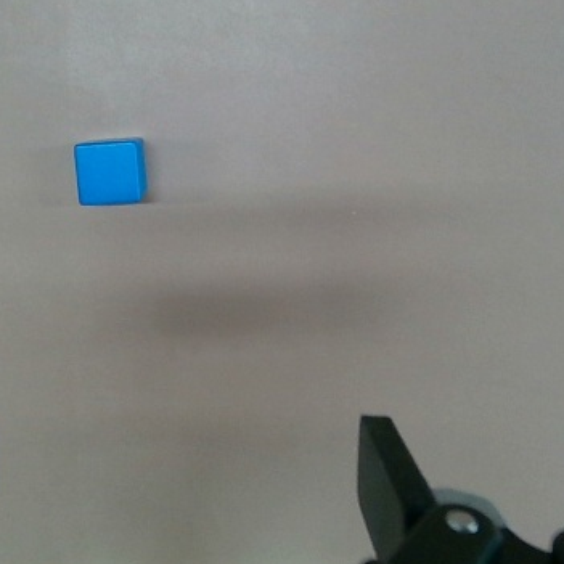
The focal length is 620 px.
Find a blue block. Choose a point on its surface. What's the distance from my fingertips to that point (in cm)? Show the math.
Where the fingertips would meet: pixel (181, 428), depth ≈ 16.4 cm
Blue block: pixel (110, 166), depth ≈ 49.5 cm
Forward = object depth − fingertip depth = 49.5 − 16.4 = 33.1 cm
Right of the fingertips ≈ -7.9 cm
Down from the fingertips ≈ -8.8 cm
Total distance = √(forward² + right² + down²) = √(33.1² + (-7.9)² + (-8.8)²) = 35.1 cm
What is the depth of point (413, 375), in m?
0.575
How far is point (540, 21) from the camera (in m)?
0.523
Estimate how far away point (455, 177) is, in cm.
54.5
